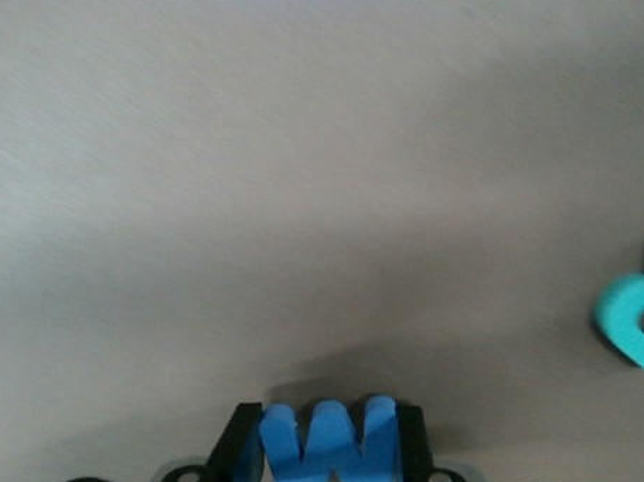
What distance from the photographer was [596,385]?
6.02 inches

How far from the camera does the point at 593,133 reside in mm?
139

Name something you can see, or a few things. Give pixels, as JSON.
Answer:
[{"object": "blue letter", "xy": [329, 471]}]

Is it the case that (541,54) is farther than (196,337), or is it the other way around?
(196,337)

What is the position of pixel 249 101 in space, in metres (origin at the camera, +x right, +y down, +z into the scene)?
(-0.019, -0.037, 0.147)

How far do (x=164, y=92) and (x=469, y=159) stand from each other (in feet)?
0.272

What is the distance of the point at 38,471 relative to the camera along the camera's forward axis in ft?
0.586

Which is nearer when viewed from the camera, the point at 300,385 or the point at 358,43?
the point at 358,43

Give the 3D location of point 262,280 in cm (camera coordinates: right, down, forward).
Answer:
(-1.7, 1.1, 15.8)

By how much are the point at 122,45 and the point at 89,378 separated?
0.097 metres

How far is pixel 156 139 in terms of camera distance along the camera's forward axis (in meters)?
0.152

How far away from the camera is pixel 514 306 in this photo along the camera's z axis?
15.1 centimetres

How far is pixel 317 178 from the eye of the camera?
0.150 meters

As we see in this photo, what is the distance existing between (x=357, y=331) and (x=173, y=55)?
9.0cm

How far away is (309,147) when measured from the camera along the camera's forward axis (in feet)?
0.487

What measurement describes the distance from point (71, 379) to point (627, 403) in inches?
6.53

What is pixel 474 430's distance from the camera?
0.525ft

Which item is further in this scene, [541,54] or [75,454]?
[75,454]
